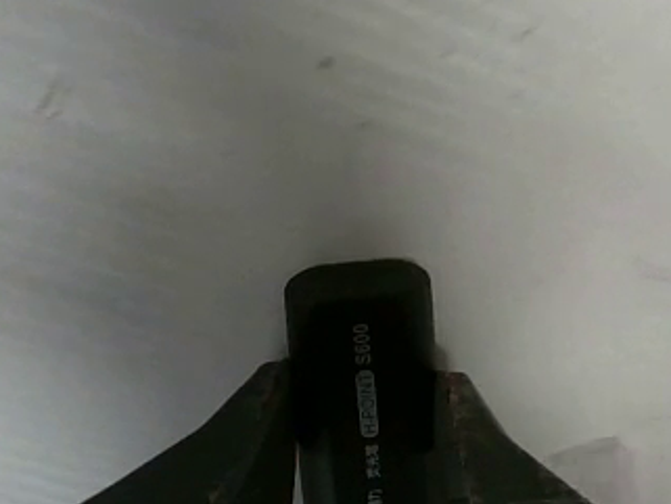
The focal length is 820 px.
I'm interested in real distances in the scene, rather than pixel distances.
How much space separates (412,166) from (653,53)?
4.1cm

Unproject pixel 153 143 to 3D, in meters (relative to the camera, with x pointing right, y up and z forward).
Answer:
(-0.027, 0.016, 0.128)

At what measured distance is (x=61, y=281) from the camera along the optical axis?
139 millimetres

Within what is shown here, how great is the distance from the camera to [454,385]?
12.9 cm

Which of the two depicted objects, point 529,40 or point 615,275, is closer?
point 529,40

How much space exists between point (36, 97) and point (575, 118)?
0.267 ft

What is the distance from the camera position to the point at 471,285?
0.143 metres

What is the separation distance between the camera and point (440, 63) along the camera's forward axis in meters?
0.123

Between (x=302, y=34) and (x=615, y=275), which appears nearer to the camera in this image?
(x=302, y=34)

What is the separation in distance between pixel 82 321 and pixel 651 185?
99mm

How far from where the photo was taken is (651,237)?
14.0 centimetres

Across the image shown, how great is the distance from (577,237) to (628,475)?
6.2cm

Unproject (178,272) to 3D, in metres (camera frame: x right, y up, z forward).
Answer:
(-0.026, -0.004, 0.140)

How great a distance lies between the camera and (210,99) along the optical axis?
125 millimetres

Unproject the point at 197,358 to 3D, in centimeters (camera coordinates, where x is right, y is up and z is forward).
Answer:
(-2.4, -1.9, 14.8)

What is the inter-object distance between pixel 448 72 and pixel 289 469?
65 mm

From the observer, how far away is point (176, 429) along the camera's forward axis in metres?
0.157

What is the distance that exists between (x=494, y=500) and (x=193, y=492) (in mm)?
32

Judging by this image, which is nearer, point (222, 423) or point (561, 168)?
point (222, 423)

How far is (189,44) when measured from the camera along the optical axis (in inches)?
4.75

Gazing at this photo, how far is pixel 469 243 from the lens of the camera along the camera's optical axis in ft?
0.456
